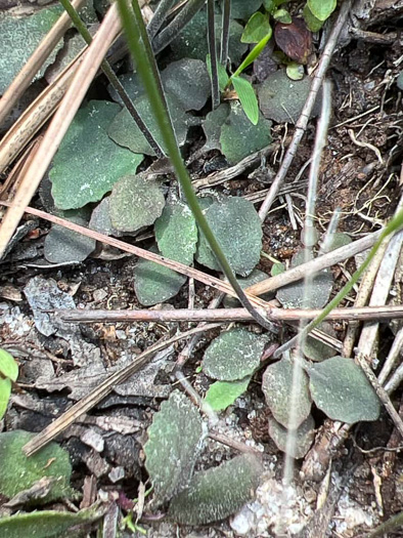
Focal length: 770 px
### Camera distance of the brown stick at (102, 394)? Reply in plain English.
It's roughly 17.9 centimetres from the lens.

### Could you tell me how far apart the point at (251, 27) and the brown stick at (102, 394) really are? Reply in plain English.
roughly 10.4 centimetres

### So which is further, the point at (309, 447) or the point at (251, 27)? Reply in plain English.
The point at (251, 27), it's more distant.

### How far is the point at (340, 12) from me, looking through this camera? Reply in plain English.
Approximately 21.0 centimetres.

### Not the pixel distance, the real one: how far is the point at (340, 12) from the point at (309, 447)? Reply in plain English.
My estimate is 11.6 centimetres.

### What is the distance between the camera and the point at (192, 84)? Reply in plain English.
It's about 20.7 centimetres away.

